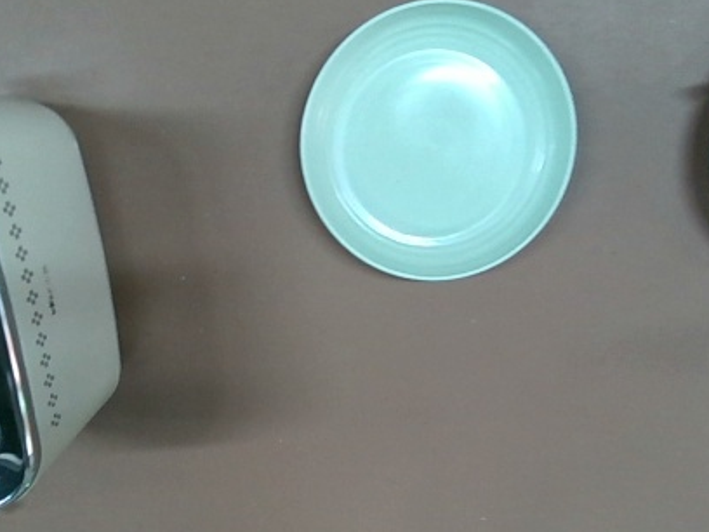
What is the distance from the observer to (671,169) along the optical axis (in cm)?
53.1

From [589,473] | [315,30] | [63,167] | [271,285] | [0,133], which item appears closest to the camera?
[0,133]

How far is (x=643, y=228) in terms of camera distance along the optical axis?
53.9 centimetres

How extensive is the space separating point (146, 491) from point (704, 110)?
54.6cm

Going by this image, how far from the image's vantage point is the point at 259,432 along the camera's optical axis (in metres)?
0.565

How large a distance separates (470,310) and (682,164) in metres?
0.193

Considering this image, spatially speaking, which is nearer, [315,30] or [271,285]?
[315,30]

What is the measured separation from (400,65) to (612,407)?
327mm

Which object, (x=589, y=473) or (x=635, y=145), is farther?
(x=589, y=473)

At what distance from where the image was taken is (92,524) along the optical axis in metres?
0.578

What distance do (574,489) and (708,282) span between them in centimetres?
20.4

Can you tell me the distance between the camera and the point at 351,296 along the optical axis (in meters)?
0.544

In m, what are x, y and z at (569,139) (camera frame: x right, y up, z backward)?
(0.155, 0.091, -0.505)

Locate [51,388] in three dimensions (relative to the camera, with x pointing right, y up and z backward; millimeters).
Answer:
(-187, -75, -400)

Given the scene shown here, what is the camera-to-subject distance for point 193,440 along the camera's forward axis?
56.5 cm

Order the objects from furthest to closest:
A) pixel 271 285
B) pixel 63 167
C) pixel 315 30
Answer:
pixel 271 285 > pixel 315 30 > pixel 63 167

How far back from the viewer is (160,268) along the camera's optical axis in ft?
1.759

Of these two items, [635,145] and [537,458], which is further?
[537,458]

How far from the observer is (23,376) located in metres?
0.372

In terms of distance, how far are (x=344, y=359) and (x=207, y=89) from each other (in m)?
0.237

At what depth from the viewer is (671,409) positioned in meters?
0.568

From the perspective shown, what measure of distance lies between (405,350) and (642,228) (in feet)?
0.679

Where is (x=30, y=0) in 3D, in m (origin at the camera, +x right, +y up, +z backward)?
(-0.239, 0.195, -0.497)
